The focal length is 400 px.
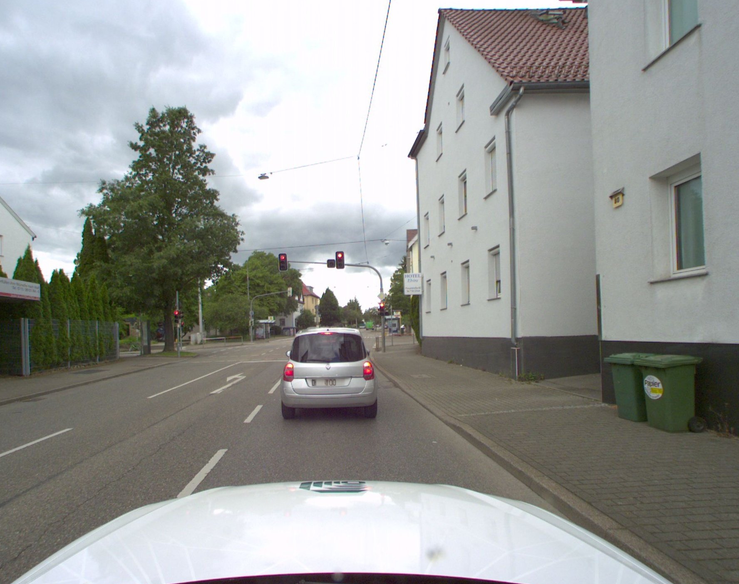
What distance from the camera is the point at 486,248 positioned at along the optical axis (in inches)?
487

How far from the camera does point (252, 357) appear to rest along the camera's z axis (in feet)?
75.4

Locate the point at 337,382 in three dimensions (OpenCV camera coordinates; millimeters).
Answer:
(-550, 1466, 6517)

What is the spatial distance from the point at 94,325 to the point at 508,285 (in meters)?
18.6

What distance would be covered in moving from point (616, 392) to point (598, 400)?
52.0 inches

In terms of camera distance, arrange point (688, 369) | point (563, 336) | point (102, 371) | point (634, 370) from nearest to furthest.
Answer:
point (688, 369) → point (634, 370) → point (563, 336) → point (102, 371)

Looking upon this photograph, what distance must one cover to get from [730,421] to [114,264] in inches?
1355

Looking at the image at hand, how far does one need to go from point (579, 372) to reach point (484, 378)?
215cm

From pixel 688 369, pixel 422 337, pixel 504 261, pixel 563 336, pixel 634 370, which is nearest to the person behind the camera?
pixel 688 369

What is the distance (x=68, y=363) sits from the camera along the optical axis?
52.4 ft

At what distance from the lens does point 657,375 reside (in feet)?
17.8

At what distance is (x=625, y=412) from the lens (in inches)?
237

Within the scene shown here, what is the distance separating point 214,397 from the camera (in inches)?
343

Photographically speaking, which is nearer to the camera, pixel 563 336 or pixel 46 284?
pixel 563 336

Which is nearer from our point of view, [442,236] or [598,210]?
[598,210]

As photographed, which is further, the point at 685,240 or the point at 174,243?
the point at 174,243

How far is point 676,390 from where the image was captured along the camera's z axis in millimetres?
5339

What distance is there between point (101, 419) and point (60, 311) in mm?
12051

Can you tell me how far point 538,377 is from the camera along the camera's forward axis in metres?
10.2

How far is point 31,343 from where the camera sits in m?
13.8

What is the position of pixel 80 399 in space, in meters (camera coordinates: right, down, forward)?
(-7.30, 2.65, 9.26)

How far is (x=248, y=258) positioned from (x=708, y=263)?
241ft

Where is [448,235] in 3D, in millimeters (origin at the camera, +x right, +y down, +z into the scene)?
(2853, -2024, 15752)
